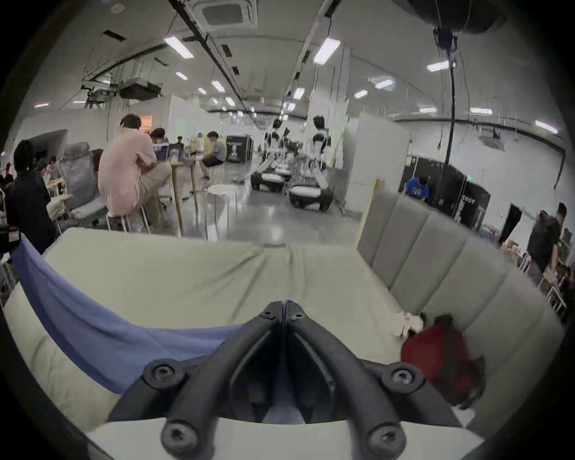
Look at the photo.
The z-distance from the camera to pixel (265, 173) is 3.41 m.
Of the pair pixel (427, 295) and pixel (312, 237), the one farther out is pixel (312, 237).
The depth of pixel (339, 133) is 2.89 m.
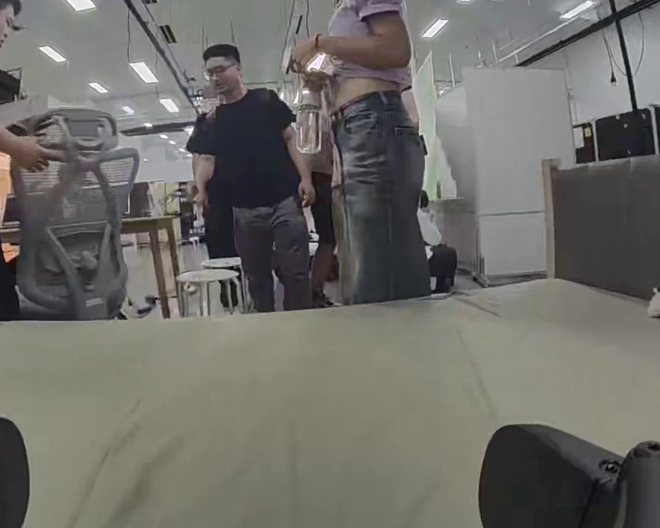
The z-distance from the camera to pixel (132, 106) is 6.88 m.
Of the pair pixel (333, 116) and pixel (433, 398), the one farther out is pixel (333, 116).
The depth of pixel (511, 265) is 3.28 m.
